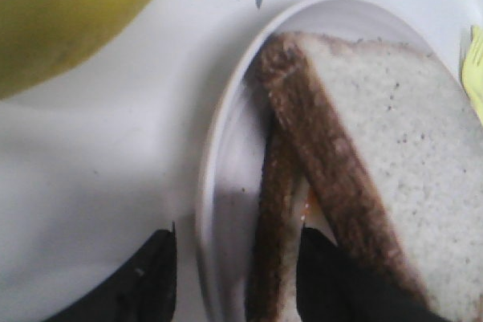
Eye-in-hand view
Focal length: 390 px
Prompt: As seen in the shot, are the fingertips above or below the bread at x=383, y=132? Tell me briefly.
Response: In the shot, the fingertips are below the bread at x=383, y=132.

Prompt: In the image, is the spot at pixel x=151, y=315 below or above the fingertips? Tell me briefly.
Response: In the image, the spot at pixel x=151, y=315 is below the fingertips.

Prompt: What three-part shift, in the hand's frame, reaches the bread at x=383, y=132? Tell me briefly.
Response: 50 mm to the right, 35 mm up and 31 mm forward.

